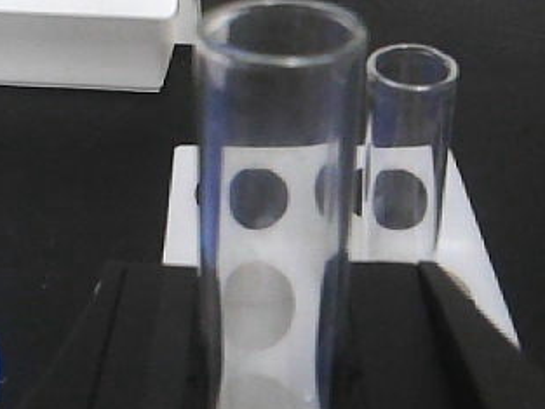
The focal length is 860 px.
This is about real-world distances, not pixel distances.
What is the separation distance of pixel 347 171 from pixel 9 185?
282 mm

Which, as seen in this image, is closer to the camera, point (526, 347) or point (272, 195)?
point (272, 195)

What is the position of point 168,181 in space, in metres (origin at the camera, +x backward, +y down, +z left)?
(-0.355, -0.009, 0.043)

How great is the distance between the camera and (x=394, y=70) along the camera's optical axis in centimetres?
15.2

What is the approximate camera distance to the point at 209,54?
8.7 centimetres

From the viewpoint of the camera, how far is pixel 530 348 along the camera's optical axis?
296mm

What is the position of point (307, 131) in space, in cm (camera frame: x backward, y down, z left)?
(-8.8, -0.7, -0.4)

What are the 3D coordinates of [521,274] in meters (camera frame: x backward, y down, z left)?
(-0.321, 0.025, -0.091)

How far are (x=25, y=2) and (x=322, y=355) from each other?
0.287 m

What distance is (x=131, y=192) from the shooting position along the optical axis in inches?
13.72

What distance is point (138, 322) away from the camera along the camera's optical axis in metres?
0.097

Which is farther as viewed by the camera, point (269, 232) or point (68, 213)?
point (68, 213)

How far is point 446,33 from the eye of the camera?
44.8cm

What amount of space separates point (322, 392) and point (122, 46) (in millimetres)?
302

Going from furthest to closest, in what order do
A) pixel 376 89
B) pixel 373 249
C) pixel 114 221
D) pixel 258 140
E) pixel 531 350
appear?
1. pixel 114 221
2. pixel 531 350
3. pixel 373 249
4. pixel 376 89
5. pixel 258 140

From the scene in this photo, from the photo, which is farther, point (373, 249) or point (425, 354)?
point (373, 249)

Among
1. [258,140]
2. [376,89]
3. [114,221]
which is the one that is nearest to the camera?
[258,140]

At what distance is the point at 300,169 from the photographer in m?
0.090

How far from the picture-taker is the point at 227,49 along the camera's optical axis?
86 mm

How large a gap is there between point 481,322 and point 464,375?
0.011m

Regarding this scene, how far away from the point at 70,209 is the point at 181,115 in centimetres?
7.4

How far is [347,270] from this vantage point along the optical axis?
10.1cm
